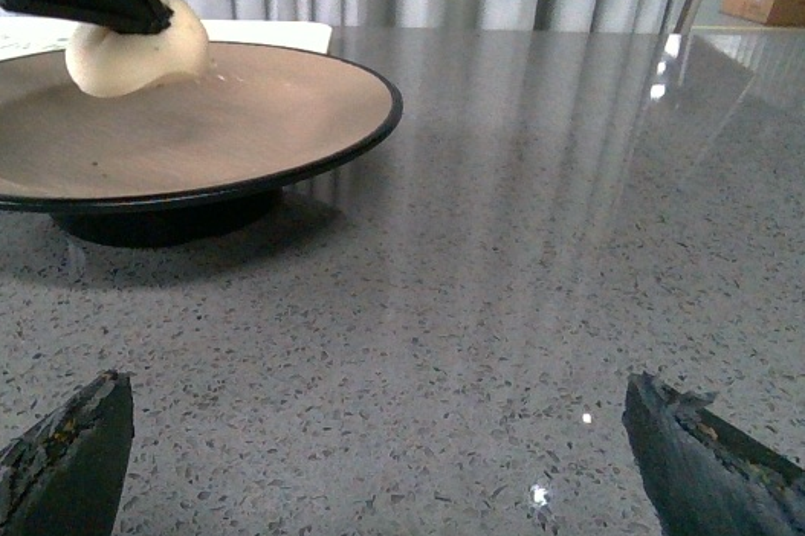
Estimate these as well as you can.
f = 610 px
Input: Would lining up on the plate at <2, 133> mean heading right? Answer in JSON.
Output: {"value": false}
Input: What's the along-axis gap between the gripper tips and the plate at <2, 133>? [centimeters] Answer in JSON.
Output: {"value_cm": 19.6}
